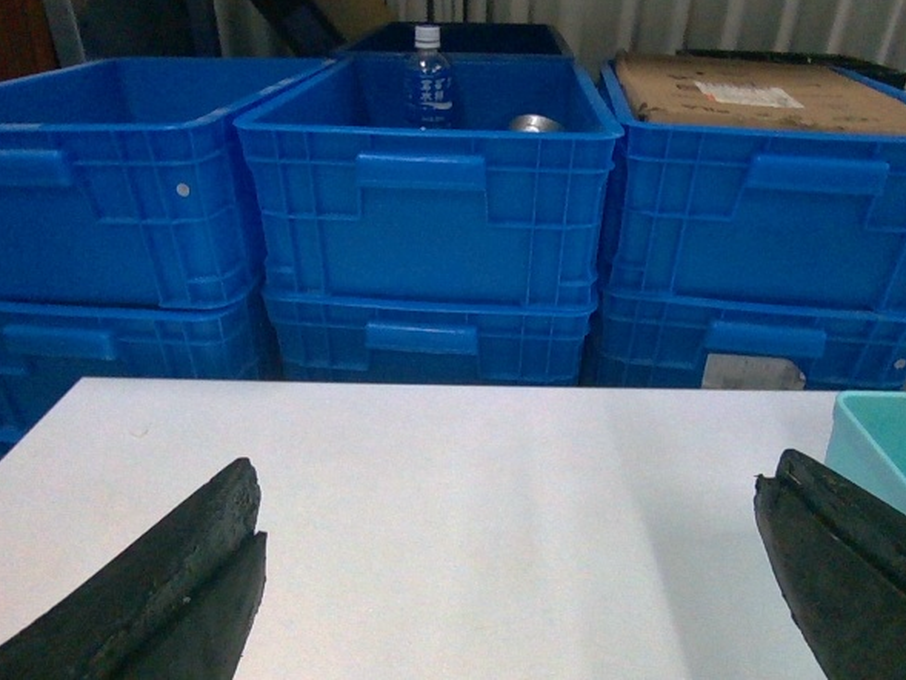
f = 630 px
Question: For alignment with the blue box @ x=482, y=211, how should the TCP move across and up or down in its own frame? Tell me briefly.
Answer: Shift 0.8 centimeters right and 11.5 centimeters down.

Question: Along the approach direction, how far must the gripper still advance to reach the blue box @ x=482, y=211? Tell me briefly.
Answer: About 43.2 centimeters, forward only.

